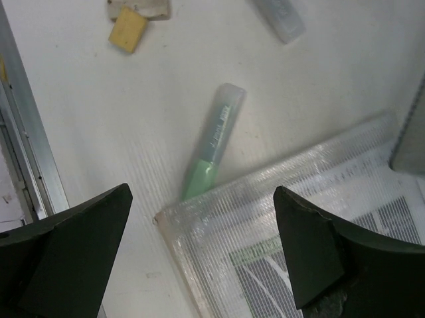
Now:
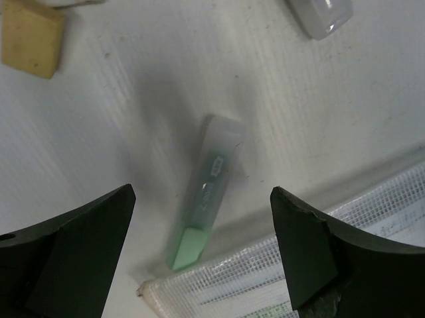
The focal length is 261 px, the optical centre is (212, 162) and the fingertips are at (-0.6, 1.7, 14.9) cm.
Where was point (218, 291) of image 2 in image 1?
[218, 221]
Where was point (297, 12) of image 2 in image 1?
[275, 28]
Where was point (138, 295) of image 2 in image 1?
[154, 221]
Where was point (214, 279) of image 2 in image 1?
[215, 209]
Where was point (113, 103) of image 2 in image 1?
[163, 74]
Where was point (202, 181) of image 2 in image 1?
[213, 123]
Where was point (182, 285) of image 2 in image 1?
[189, 214]
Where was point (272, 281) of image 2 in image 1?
[265, 214]
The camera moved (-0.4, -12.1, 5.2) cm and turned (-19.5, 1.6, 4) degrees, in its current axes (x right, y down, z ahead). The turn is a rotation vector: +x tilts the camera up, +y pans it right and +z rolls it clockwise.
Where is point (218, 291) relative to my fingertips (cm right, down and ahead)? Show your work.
In image 1: (218, 221)
Lens distortion: small
With the camera's turn undone = (218, 221) rotated by (19.5, -1.6, -4) degrees = (212, 131)
Parallax in y = 131 - 291 = -160 px
Pixels from centre = 131 - 162 = -31 px
Depth = (focal length × move down - pixels from centre × move ahead) / parallax = (261 × (-12.1) - (-31) × 5.2) / (-160) = (-3158.1 - (-161.2)) / (-160) = -2996.9 / (-160) = 18.7 cm
Right of the camera = (x - centre x) × depth / focal length = (218 - 212) × 18.7 / 261 = 0.4 cm
Down from the camera = (y - centre y) × depth / focal length = (291 - 162) × 18.7 / 261 = 9.2 cm
Offset = (right, down, depth) - fingertips = (0.4, 9.2, 18.7) - (-0.6, 1.7, 14.9) = (1.0, 7.5, 3.8) cm
Between the fingers? no
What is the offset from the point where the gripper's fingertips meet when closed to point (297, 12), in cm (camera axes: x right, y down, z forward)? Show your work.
In image 1: (275, 28)
Lens distortion: small
With the camera's turn undone = (275, 28) rotated by (19.5, -1.6, -4) degrees = (269, -119)
Parallax in y = -119 - 12 = -131 px
Pixels from centre = -119 - 162 = -281 px
Depth = (focal length × move down - pixels from centre × move ahead) / parallax = (261 × (-12.1) - (-281) × 5.2) / (-131) = (-3158.1 - (-1461.2)) / (-131) = -1696.9 / (-131) = 13.0 cm
Right of the camera = (x - centre x) × depth / focal length = (297 - 212) × 13.0 / 261 = 4.2 cm
Down from the camera = (y - centre y) × depth / focal length = (12 - 162) × 13.0 / 261 = -7.5 cm
Offset = (right, down, depth) - fingertips = (4.2, -7.5, 13.0) - (-0.6, 1.7, 14.9) = (4.8, -9.2, -1.9) cm
Between the fingers? no
